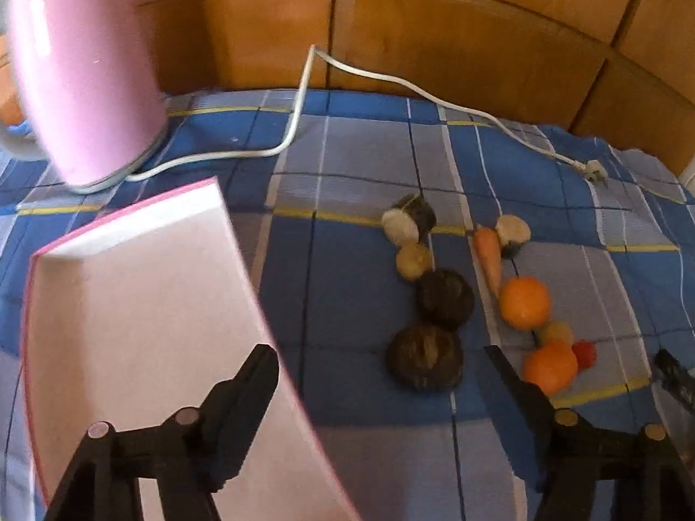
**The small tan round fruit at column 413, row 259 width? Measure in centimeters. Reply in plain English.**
About 2.5cm.

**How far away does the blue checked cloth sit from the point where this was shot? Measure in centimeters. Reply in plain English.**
Close to 30.9cm.

